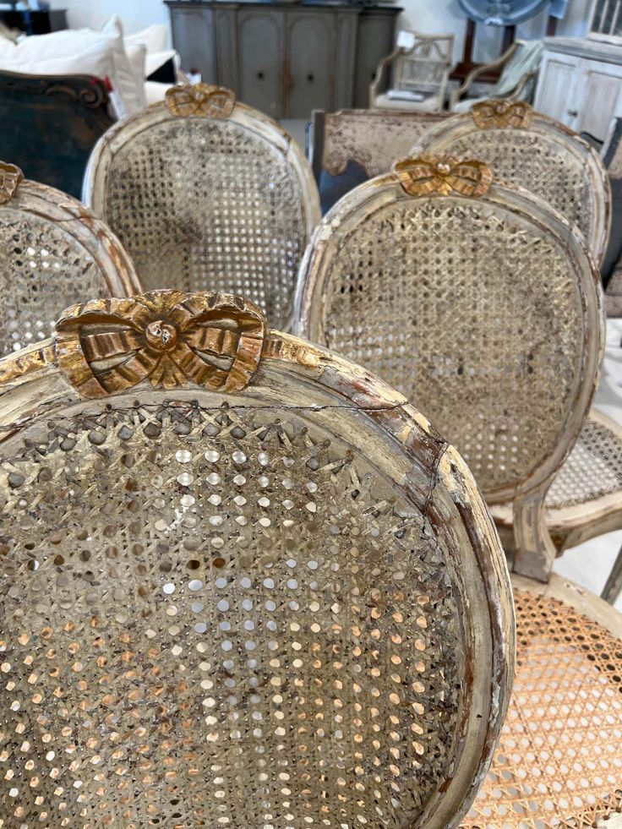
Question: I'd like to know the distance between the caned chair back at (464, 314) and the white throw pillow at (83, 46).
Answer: 227 centimeters

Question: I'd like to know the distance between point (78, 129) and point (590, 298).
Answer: 175 centimeters

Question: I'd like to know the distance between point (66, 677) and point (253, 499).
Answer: 26 centimeters

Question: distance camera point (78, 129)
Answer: 251 centimeters

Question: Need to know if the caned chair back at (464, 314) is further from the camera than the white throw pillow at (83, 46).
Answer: Nope

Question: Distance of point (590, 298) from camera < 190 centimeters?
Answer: Yep

